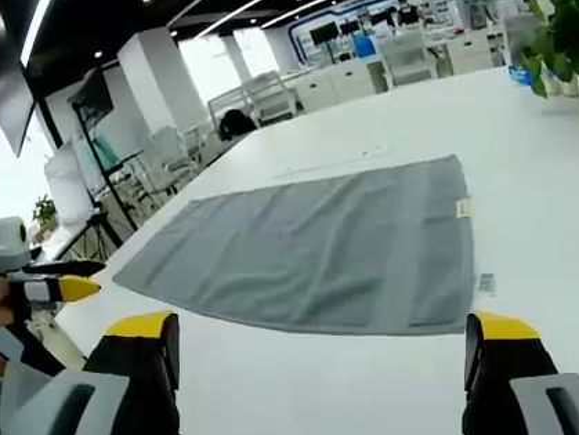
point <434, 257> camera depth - 29.5 cm.
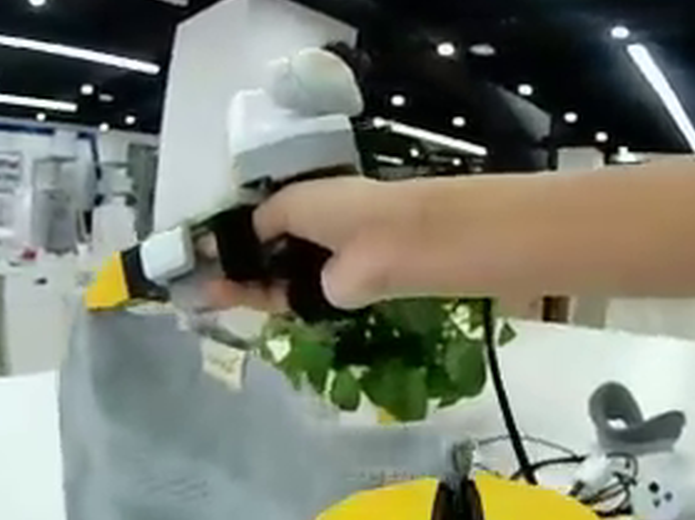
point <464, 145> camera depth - 498.2 cm.
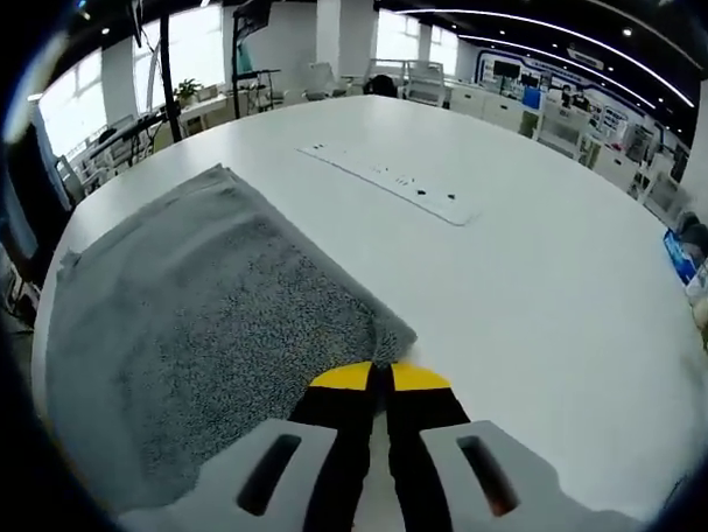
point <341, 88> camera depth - 300.5 cm.
